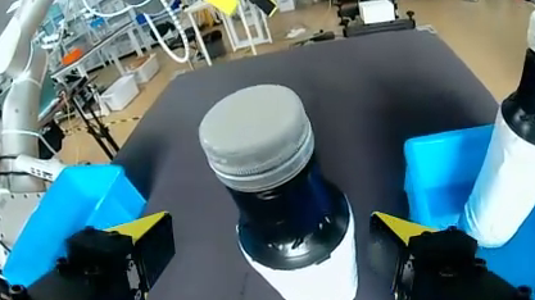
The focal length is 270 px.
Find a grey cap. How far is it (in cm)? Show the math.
Pixel: (255, 136)
Edge pixels: (208, 159), (307, 117)
Size in the image = √((307 - 208)² + (159 - 117)²) = 108 px
Actual size ≈ 3.7 cm
Depth = focal length · actual size / size in the image = 270 · 3.7 / 108 = 9.2 cm
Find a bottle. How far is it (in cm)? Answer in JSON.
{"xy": [295, 223], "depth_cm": 10.9}
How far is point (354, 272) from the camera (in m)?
0.169
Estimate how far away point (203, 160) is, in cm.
39.2
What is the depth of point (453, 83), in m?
0.381
